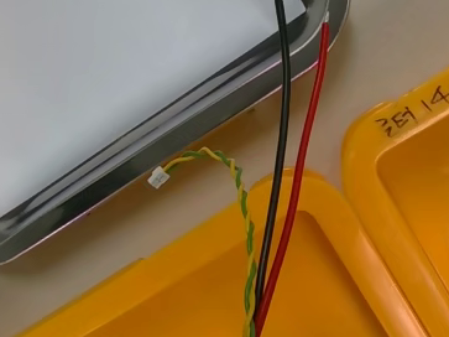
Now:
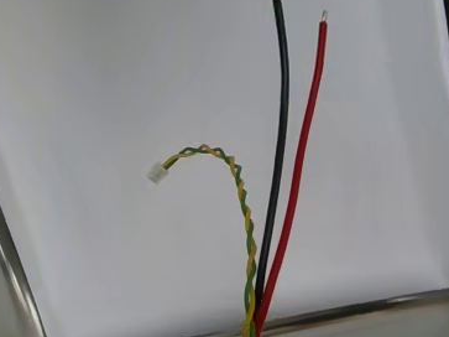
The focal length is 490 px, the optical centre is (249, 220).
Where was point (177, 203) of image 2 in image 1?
[36, 40]
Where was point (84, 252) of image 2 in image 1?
out of view
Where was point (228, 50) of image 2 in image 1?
out of view
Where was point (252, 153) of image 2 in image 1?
out of view
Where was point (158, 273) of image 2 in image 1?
[44, 108]
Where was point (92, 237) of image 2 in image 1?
out of view
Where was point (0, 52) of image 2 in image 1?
out of view
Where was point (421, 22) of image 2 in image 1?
out of view
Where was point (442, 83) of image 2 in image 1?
out of view
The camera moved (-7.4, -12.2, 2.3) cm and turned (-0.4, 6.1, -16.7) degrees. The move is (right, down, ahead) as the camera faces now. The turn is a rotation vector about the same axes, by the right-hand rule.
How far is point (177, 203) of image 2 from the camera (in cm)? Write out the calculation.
Match in image 1: (36, 40)
Lens distortion: small
With the camera's turn undone = (36, 40) rotated by (0.4, -6.1, 16.7) degrees = (37, -37)
Disparity in y = -37 - 203 = -240 px
Pixels from centre = -37 - 220 = -257 px
Depth = (focal length × move down - pixels from centre × move ahead) / disparity = (490 × (-12.2) - (-257) × 2.3) / (-240) = (-5978 - (-591.1)) / (-240) = -5386.9 / (-240) = 22.4 cm
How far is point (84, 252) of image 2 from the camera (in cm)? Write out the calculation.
Match in image 1: out of view, so can't triangulate
Estimated depth ≈ 23.1 cm
